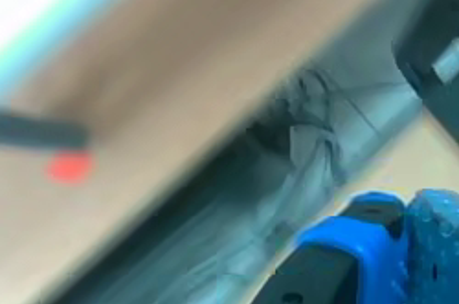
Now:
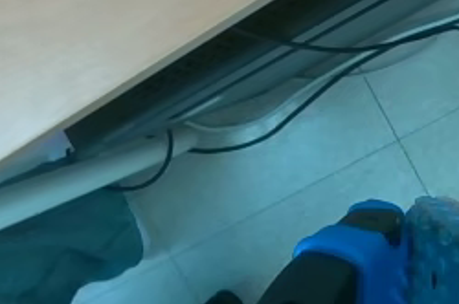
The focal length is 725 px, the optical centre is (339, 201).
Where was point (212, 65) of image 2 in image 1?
out of view
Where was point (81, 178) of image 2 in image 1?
out of view
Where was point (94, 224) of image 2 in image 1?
out of view
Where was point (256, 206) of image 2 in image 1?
out of view
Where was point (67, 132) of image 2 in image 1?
out of view
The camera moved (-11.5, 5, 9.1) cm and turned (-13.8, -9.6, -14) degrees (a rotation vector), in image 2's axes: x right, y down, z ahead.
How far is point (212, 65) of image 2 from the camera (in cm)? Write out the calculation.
Same point in image 1: out of view, so can't triangulate
Estimated depth: about 56.9 cm
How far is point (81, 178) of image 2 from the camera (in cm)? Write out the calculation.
Same point in image 1: out of view, so can't triangulate
Estimated depth: about 86.6 cm
